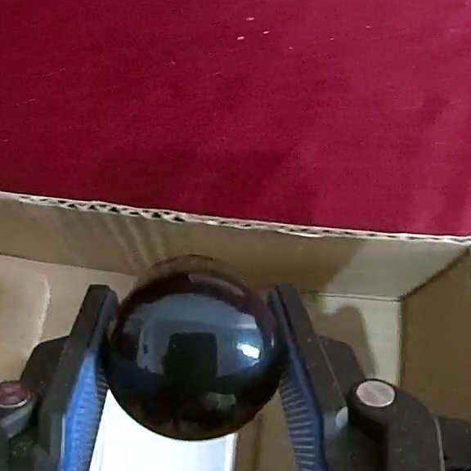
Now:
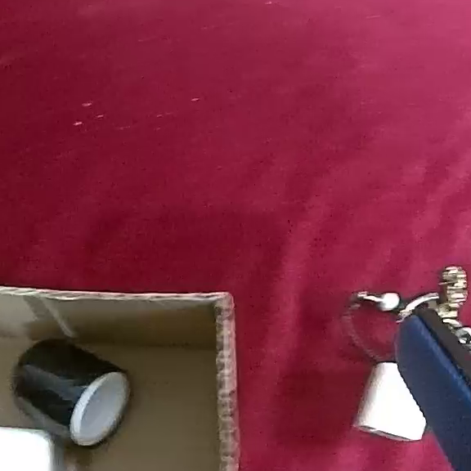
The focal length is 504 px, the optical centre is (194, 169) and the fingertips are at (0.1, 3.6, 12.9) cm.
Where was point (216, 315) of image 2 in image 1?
out of view
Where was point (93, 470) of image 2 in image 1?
[262, 429]
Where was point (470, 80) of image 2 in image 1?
out of view
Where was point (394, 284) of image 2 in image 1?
out of view
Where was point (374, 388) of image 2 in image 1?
out of view
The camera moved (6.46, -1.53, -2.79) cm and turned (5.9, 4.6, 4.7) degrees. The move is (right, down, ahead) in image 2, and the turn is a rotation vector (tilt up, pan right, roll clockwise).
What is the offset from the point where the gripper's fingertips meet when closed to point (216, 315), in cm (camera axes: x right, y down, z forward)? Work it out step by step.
In image 1: out of view, so can't triangulate
Depth by eye ≈ 16.6 cm
Right of the camera ≈ 0.8 cm
Down from the camera ≈ 5.0 cm
From the fingertips = (right, down, depth) − fingertips = (0.8, 5.0, 16.6) − (0.1, 3.6, 12.9) = (0.7, 1.4, 3.7) cm
Between the fingers? no
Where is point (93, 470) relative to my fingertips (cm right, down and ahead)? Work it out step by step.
In image 1: (262, 429)
Lens distortion: too large to triangulate
Depth by eye ≈ 18.6 cm
Right of the camera ≈ -4.3 cm
Down from the camera ≈ 13.0 cm
From the fingertips = (right, down, depth) − fingertips = (-4.3, 13.0, 18.6) − (0.1, 3.6, 12.9) = (-4.4, 9.4, 5.7) cm
Between the fingers? no
